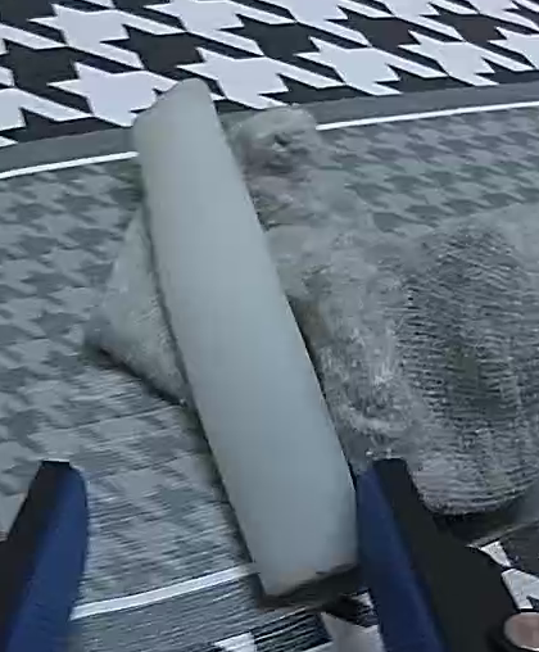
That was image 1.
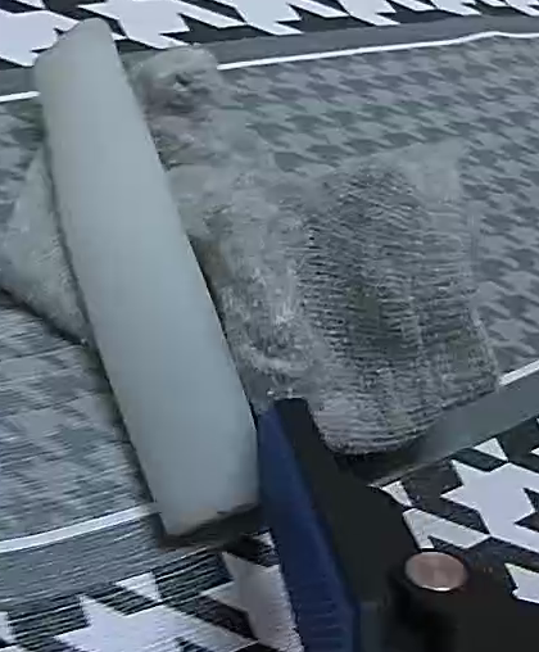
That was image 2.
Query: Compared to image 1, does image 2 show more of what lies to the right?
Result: yes
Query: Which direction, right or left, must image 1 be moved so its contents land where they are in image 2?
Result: left
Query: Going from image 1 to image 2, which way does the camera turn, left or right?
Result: right
